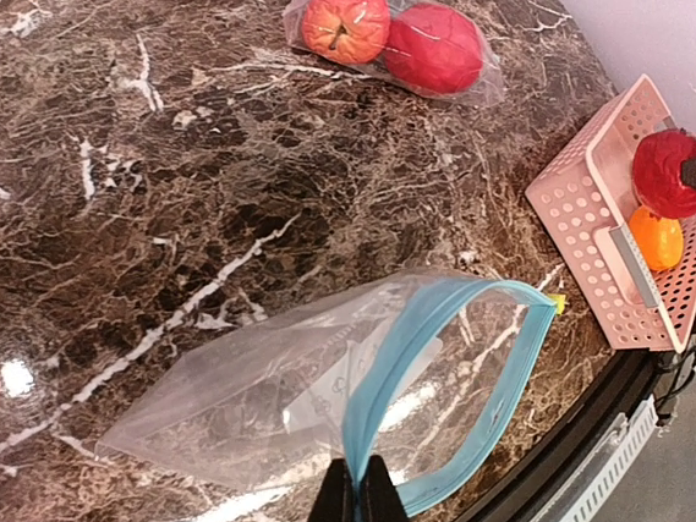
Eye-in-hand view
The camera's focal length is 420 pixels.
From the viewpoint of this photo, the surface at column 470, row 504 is 0.266 m away.
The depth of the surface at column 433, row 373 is 0.278 m.
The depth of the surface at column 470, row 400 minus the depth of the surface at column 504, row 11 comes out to -0.147 m.
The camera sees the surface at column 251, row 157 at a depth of 0.260 m.
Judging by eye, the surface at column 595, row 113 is 0.460 m from the camera.
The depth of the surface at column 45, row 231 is 0.198 m.
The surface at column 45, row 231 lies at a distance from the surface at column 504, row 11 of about 0.526 m.
